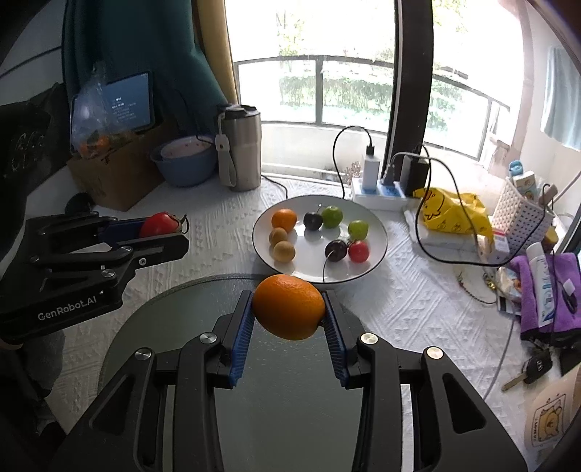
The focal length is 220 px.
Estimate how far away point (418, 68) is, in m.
0.279
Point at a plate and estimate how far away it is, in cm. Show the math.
Location: (307, 263)
Edges: (252, 239), (387, 239)
Apparent size = 387 - 252 = 135 px
True size ≈ 17.6 cm
Depth = focal length * true size / apparent size = 220 * 17.6 / 135 = 28.7 cm
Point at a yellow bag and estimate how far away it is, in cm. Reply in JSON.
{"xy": [442, 212], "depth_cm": 27.1}
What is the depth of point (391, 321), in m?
0.214
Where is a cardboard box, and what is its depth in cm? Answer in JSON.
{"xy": [118, 179], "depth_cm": 34.8}
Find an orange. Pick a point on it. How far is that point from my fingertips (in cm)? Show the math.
Where the fingertips would meet: at (288, 298), depth ≈ 12.9 cm
Orange: at (287, 305), depth ≈ 9.9 cm
Ahead = object depth - fingertip depth = 9.9 - 12.9 = -3.0 cm
Right of the fingertips ≈ -0.1 cm
Down from the fingertips ≈ -0.5 cm
Straight-line distance = sqrt(ahead^2 + right^2 + down^2) = sqrt((-3.0)^2 + (-0.1)^2 + (-0.5)^2) = 3.0 cm
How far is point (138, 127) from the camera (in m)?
0.408
